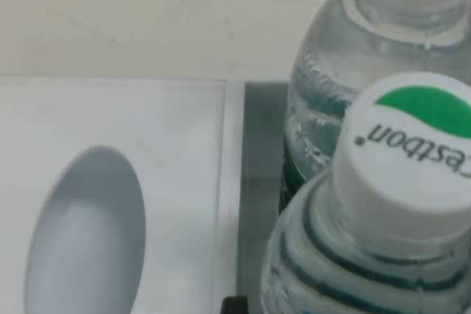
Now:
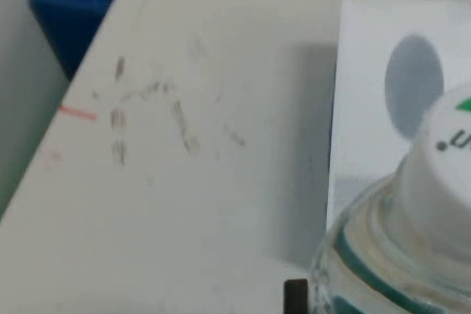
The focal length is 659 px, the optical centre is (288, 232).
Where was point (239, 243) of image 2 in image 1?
out of view
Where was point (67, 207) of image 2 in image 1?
out of view
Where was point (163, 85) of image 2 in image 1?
out of view
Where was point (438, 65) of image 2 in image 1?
[138, 204]
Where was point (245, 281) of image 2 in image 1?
out of view
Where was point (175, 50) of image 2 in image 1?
out of view
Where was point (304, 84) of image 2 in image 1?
out of view
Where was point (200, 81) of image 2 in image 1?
out of view
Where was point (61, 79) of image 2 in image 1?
out of view
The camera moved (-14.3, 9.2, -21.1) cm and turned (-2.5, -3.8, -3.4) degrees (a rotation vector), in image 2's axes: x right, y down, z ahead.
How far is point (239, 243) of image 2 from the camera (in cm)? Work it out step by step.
Match in image 1: out of view, so can't triangulate
Depth by eye: about 50.2 cm
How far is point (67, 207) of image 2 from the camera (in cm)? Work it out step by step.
Match in image 1: out of view, so can't triangulate
Depth by eye: about 51.8 cm
